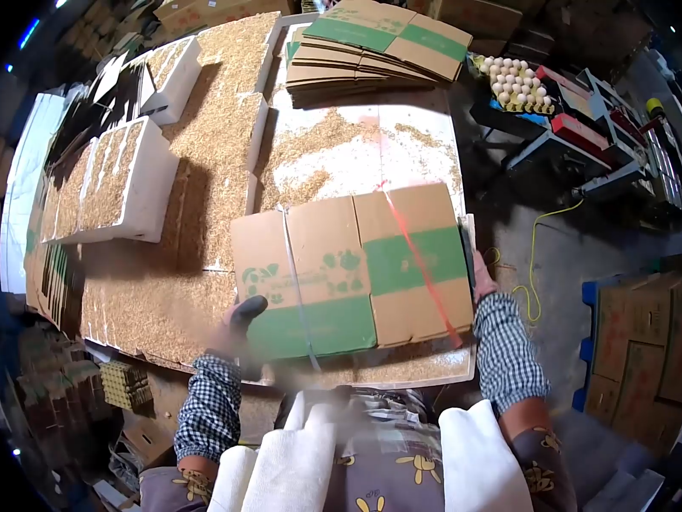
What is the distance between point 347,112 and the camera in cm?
63.8

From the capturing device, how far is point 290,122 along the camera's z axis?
64.2 cm

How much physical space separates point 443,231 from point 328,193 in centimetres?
29.2

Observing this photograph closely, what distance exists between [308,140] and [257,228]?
11.97 inches

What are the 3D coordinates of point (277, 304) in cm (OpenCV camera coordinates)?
(-11.6, 8.6, 45.7)

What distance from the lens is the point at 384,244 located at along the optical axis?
0.445m

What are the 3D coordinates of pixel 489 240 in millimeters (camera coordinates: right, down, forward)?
(814, -87, 1270)

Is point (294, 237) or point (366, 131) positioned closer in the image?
point (294, 237)

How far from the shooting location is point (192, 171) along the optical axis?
0.571 m

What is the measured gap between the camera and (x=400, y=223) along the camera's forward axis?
0.448 m

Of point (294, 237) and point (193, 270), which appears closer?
point (294, 237)

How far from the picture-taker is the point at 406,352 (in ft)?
1.868

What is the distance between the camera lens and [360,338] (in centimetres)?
43.9

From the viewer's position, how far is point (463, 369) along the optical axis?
0.550 meters

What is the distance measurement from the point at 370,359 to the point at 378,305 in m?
0.198

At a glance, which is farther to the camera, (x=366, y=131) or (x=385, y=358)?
(x=366, y=131)

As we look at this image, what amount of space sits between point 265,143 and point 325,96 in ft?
0.672

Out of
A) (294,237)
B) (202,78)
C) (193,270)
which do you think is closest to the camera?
(294,237)

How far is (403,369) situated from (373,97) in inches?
28.00

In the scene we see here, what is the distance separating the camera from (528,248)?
121.8 centimetres

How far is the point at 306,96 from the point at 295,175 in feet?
0.760

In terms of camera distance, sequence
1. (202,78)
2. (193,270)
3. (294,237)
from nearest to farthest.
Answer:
(294,237)
(193,270)
(202,78)

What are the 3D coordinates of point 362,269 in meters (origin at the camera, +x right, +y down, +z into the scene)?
(0.037, 0.023, 0.444)
